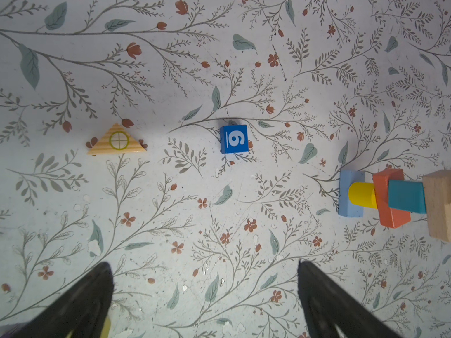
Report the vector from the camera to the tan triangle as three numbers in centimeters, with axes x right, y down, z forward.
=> [-10.2, -1.2, 19.5]
